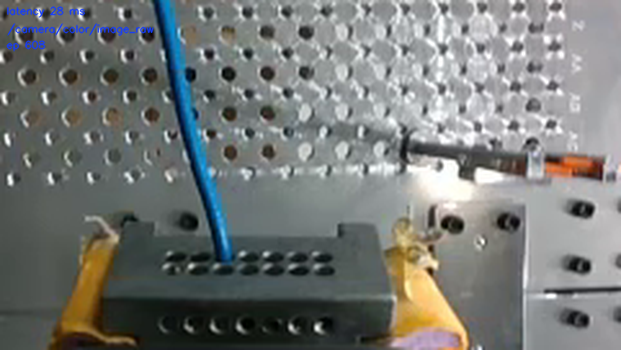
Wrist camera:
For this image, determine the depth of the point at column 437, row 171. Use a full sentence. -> The point at column 437, row 171 is at a depth of 16.4 inches.
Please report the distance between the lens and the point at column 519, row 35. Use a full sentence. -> The image puts the point at column 519, row 35 at a depth of 16.4 inches.
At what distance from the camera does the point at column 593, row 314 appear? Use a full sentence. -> Along the camera's viewing axis, the point at column 593, row 314 is 17.2 inches out.
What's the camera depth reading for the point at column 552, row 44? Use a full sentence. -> In this image, the depth of the point at column 552, row 44 is roughly 16.6 inches.
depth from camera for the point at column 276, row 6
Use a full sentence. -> The point at column 276, row 6 has a depth from the camera of 15.6 inches.
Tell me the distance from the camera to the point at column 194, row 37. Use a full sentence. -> The camera is separated from the point at column 194, row 37 by 15.4 inches.
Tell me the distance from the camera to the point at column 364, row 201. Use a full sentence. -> From the lens, the point at column 364, row 201 is about 16.2 inches away.
